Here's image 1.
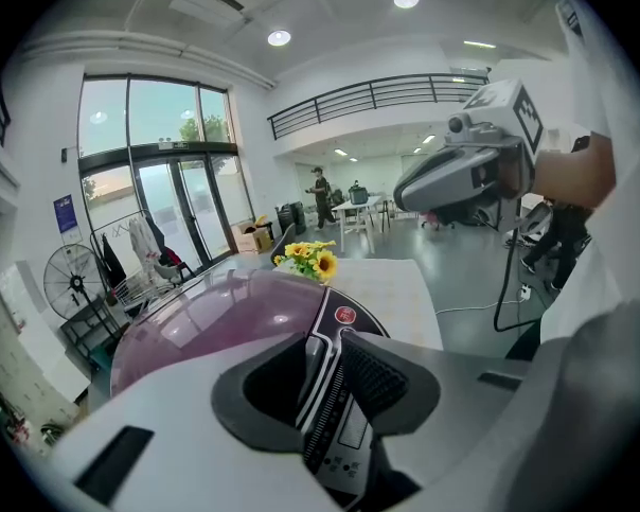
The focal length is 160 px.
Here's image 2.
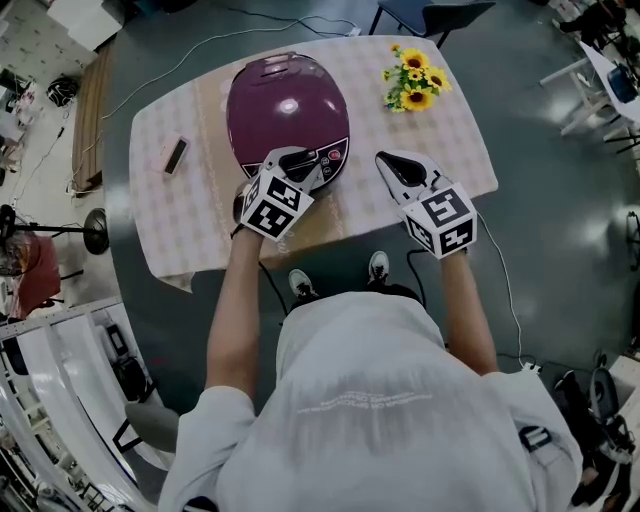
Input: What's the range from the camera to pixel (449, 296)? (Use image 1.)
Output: 129 cm.
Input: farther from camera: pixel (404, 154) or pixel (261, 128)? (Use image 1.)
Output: Pixel (404, 154).
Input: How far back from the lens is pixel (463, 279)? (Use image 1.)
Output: 143 cm.
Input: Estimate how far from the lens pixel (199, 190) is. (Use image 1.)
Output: 280 cm.
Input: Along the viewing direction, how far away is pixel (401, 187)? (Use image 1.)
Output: 14 cm.
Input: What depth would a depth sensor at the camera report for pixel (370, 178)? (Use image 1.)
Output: 561 cm.
